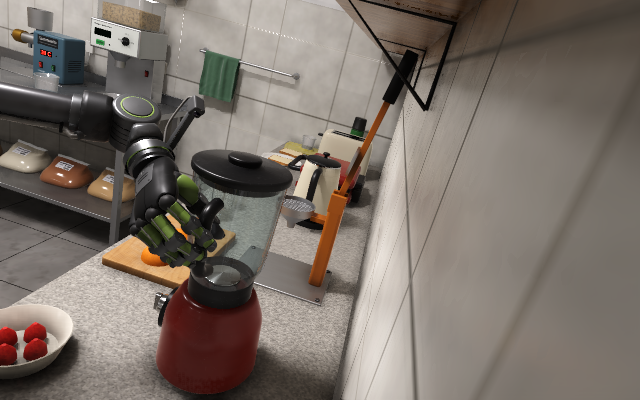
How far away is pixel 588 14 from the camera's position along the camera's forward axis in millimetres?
154

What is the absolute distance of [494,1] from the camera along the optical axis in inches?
14.42

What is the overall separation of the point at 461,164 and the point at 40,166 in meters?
2.871

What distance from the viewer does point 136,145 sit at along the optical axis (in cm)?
52.1

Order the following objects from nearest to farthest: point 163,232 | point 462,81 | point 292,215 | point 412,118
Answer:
point 462,81 < point 163,232 < point 292,215 < point 412,118

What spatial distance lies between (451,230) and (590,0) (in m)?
0.146

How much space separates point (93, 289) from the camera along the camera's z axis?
0.804m

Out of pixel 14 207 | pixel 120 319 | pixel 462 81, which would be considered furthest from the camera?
pixel 14 207

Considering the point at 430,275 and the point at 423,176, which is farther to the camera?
the point at 423,176

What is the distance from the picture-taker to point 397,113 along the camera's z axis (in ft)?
7.583

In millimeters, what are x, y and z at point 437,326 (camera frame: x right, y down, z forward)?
(67, 72, 227)

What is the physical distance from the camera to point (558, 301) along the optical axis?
0.114m

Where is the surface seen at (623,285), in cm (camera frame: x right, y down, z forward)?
(6.8, 1.9, 9.0)

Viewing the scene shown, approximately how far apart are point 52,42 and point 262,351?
2321 millimetres

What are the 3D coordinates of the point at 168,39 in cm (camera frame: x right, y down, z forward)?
(-92.2, -97.7, 243.9)

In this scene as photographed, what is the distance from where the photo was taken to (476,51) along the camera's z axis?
380 mm

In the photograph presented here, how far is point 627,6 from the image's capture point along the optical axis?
0.126 m

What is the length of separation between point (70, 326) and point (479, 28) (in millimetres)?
728

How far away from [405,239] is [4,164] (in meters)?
2.812

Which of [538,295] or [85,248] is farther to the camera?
[85,248]

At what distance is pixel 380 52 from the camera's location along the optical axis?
2.232 meters

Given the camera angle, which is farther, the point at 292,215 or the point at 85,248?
the point at 85,248

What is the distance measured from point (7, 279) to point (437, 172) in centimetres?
226.9
